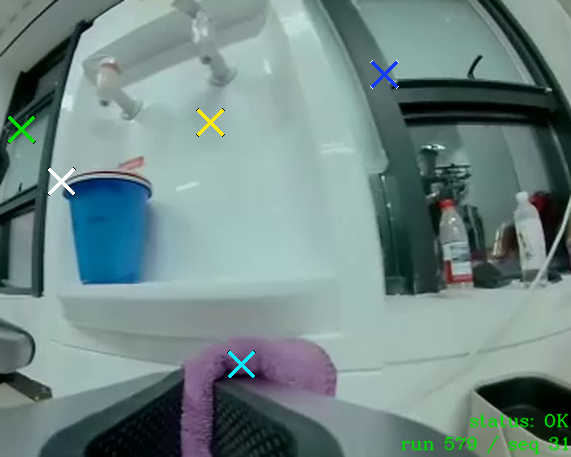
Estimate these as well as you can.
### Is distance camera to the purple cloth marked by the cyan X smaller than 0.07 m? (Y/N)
N

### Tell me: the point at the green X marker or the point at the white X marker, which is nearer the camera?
That would be the point at the white X marker.

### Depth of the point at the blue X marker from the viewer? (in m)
0.824 m, roughly.

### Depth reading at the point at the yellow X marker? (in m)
Maybe 0.204 m.

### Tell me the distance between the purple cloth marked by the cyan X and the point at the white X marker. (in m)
Roughly 0.250 m in a straight line.

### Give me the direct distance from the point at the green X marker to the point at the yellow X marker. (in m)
Roughly 2.344 m.

